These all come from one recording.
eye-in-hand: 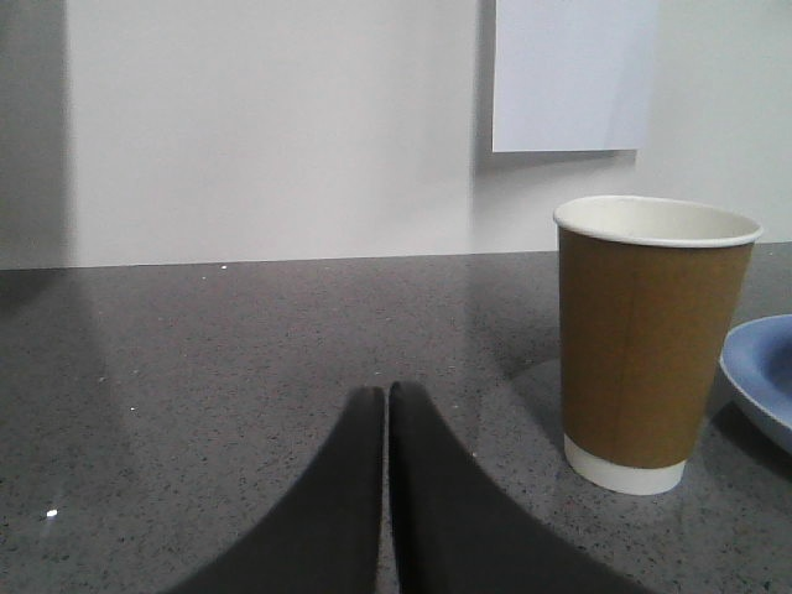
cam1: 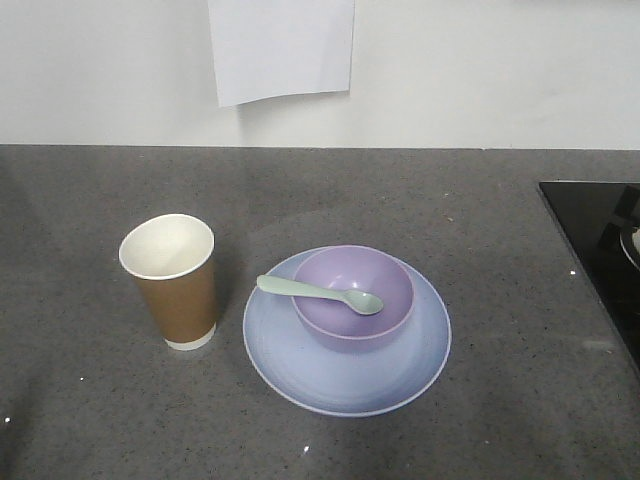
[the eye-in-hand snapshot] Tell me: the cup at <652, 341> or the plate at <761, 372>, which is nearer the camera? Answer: The cup, it seems.
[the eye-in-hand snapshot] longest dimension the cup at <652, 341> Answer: around 14.9 cm
